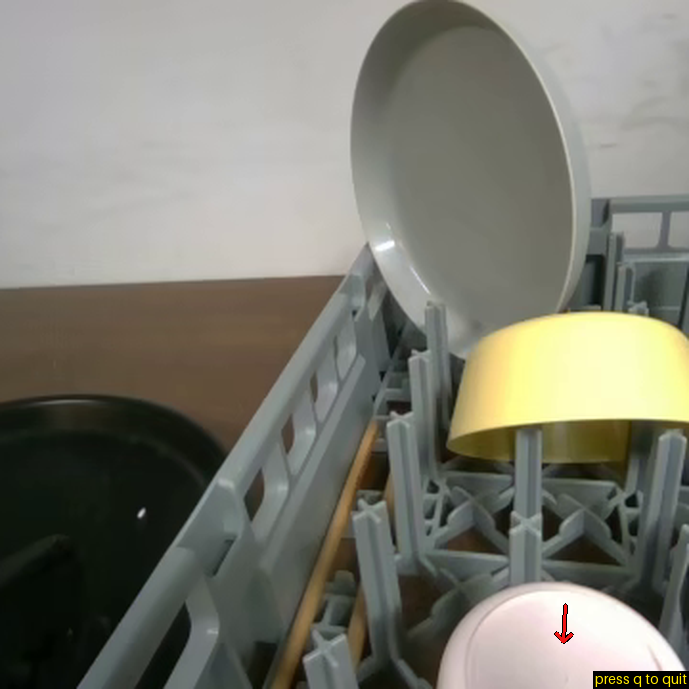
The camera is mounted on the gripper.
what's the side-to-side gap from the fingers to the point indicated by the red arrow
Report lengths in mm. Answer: Right: 43 mm
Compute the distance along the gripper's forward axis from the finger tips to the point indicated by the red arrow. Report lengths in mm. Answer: 31 mm
